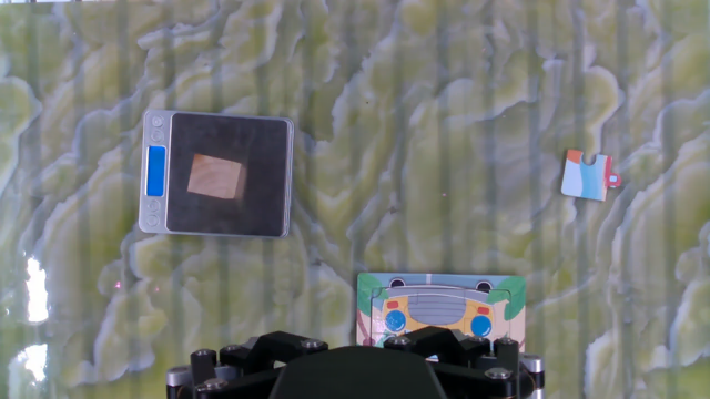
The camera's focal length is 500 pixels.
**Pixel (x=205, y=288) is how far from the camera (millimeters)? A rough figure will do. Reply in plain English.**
437mm from the camera.

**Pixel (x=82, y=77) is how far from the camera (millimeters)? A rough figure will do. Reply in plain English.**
432mm from the camera.

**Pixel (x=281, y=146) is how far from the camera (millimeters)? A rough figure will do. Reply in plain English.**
422mm from the camera.

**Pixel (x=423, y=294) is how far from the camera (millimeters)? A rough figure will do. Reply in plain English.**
436mm from the camera.

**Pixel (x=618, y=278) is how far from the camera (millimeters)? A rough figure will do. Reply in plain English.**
444mm from the camera.

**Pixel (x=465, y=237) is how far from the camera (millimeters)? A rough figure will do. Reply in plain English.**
440mm from the camera.

